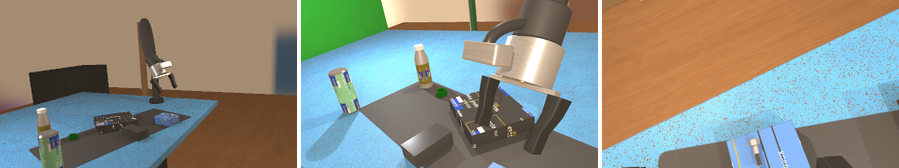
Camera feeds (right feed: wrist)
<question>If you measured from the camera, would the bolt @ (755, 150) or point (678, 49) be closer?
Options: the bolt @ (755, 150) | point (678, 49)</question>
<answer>the bolt @ (755, 150)</answer>
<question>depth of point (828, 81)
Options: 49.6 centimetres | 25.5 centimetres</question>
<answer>25.5 centimetres</answer>
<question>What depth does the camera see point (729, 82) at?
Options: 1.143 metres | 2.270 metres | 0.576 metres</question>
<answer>1.143 metres</answer>
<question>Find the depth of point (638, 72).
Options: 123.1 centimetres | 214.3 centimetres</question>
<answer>123.1 centimetres</answer>
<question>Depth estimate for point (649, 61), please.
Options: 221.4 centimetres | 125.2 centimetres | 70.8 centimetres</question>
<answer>125.2 centimetres</answer>
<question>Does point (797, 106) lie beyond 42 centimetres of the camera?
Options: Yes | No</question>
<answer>No</answer>
